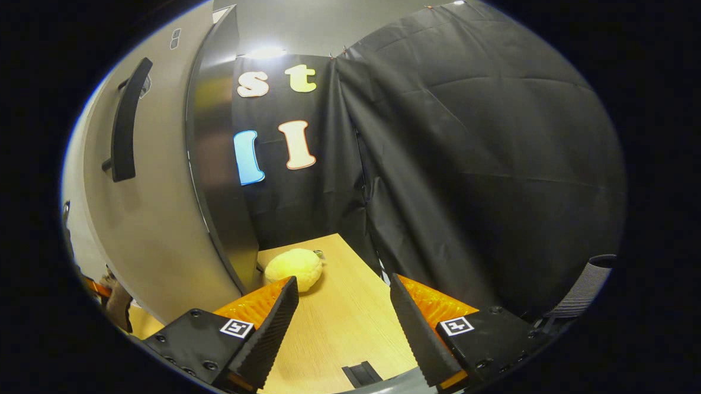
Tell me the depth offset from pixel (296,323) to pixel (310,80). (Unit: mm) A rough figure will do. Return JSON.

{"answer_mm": 629}

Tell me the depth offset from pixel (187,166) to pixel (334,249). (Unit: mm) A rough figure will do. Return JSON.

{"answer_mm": 532}

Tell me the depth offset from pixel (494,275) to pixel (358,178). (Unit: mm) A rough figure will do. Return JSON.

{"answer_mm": 569}

